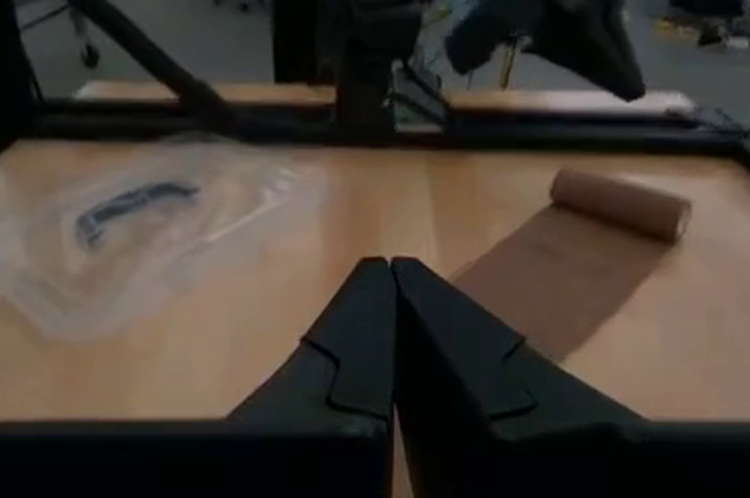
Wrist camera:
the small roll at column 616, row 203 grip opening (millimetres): 40
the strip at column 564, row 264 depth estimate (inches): 19
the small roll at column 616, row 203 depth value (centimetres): 51
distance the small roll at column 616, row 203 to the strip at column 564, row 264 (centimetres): 8
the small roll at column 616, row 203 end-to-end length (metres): 0.10
